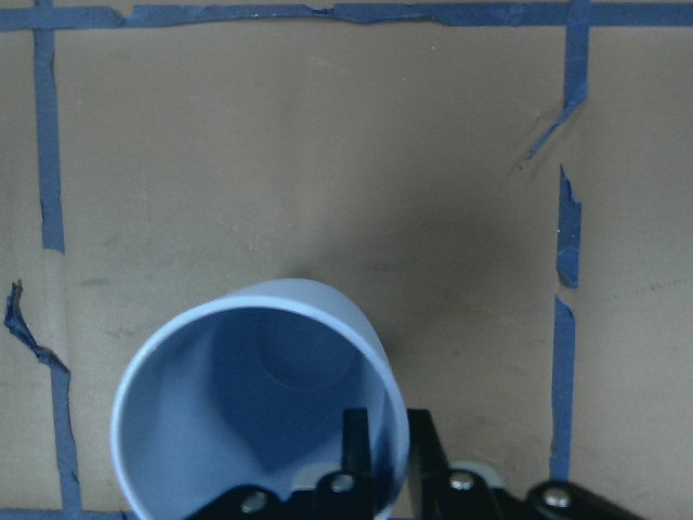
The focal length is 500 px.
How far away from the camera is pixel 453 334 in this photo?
230 mm

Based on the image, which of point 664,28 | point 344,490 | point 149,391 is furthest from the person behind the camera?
point 664,28

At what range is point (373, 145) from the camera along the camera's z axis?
0.22m

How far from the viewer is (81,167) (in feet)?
0.75

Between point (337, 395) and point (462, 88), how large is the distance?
0.481 ft

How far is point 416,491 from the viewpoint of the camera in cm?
13.7

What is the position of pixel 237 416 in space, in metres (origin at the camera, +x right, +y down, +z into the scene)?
(-0.045, 0.062, 0.195)

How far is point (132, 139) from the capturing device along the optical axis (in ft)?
0.74

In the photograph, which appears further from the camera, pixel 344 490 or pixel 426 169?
pixel 426 169

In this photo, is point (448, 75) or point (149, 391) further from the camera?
point (448, 75)

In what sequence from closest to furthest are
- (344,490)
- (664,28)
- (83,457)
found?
(344,490)
(664,28)
(83,457)

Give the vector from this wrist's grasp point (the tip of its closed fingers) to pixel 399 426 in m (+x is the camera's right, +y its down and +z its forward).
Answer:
(0.001, -0.016, -0.031)

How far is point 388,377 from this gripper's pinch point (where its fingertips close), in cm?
4.4

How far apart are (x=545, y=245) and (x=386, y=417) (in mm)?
116

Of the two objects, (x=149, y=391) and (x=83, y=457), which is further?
(x=83, y=457)

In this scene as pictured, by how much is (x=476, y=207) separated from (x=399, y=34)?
3.26 inches

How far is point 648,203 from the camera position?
0.22m

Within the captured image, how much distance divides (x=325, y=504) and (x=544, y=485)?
0.05 m

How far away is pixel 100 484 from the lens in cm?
24.3

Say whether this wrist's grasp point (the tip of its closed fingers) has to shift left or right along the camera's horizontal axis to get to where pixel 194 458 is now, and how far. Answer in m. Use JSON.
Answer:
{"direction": "left", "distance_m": 0.062}

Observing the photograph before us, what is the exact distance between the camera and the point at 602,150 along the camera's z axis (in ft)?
0.72

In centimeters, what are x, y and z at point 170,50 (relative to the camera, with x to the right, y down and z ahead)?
(-8.1, -9.1, 22.0)

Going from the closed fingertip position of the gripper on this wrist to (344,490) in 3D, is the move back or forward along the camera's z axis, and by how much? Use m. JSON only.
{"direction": "back", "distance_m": 0.049}

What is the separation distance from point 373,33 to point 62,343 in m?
0.20

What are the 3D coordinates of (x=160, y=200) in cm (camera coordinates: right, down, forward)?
(-8.8, -2.5, 22.8)

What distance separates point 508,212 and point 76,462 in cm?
23.8

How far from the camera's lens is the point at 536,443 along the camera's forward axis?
23.4 centimetres
